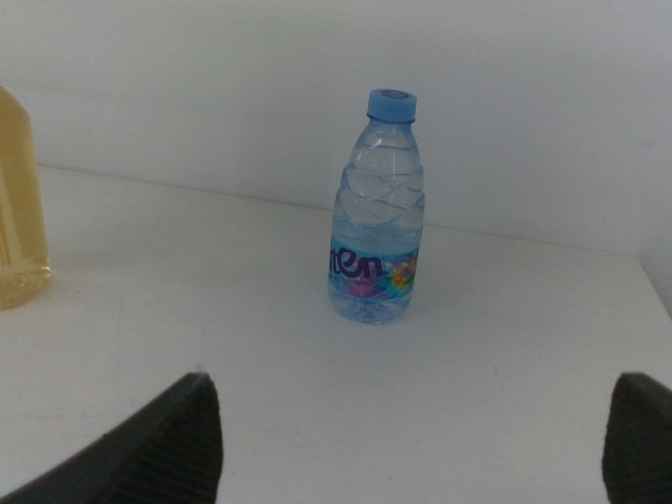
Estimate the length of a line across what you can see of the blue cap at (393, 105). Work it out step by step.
True span: about 3.0 cm
Endpoints: (368, 103), (414, 108)
Span in pixels = sqrt((414 - 368)^2 + (108 - 103)^2) = 46 px
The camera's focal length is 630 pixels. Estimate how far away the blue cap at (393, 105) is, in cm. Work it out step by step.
Distance = focal length * true span / span in pixels = 630 * 3.0 / 46 = 41.1 cm
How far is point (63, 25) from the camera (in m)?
0.602
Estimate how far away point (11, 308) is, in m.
0.431
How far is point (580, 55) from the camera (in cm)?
56.5
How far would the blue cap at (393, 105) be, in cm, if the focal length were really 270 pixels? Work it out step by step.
Distance = focal length * true span / span in pixels = 270 * 3.0 / 46 = 17.6 cm
